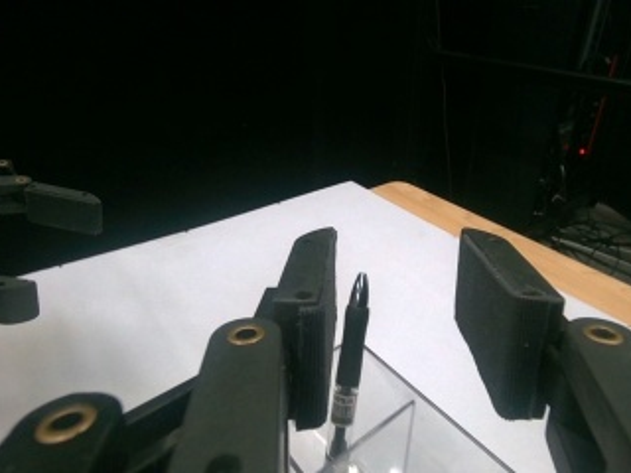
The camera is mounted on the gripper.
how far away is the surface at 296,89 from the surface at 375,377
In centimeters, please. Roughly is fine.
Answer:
Approximately 101 cm.
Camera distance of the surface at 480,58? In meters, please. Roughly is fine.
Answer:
Approximately 1.21 m.
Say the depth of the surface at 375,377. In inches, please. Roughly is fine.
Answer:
Approximately 8 in.
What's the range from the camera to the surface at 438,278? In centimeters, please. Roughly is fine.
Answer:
Approximately 43 cm.
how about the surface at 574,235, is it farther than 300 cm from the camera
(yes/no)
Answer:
No.
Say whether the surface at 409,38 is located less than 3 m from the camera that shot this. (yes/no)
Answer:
Yes.
